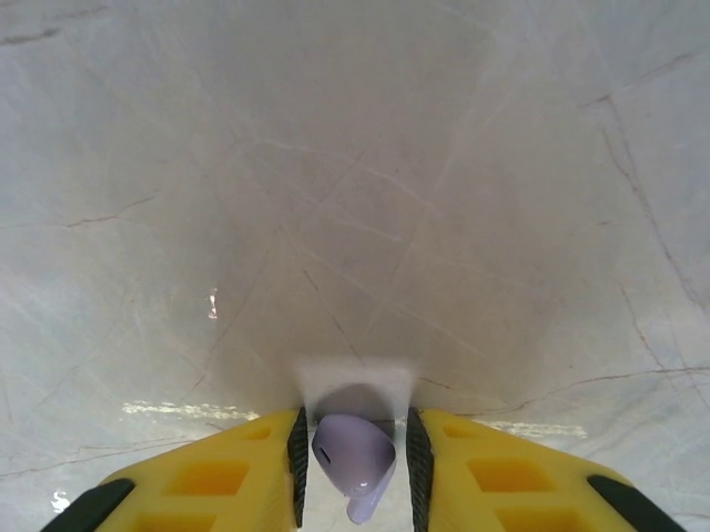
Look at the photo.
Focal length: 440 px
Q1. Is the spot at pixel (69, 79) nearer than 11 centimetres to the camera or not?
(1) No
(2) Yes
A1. (2) Yes

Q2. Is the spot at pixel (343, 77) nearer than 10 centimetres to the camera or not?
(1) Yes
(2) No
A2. (1) Yes

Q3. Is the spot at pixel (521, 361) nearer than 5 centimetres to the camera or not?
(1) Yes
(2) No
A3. (2) No

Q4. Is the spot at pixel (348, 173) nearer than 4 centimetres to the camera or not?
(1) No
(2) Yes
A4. (1) No

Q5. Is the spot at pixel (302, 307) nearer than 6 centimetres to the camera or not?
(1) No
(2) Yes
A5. (1) No

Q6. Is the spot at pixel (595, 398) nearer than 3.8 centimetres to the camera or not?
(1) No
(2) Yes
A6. (1) No

